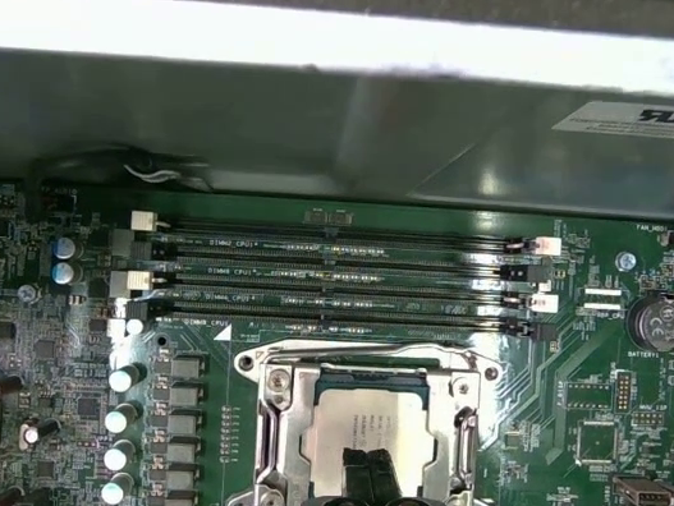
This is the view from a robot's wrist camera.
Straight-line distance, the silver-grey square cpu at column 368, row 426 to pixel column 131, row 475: 0.091 metres.
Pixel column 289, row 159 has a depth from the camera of 0.149 metres.
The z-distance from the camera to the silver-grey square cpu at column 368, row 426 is 0.184 metres.
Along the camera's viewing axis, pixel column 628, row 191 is 0.155 metres out.
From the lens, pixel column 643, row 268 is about 0.200 metres away.
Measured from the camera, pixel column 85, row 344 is 0.187 metres away.
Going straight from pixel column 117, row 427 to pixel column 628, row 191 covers 0.189 metres.
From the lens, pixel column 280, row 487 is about 0.184 metres away.
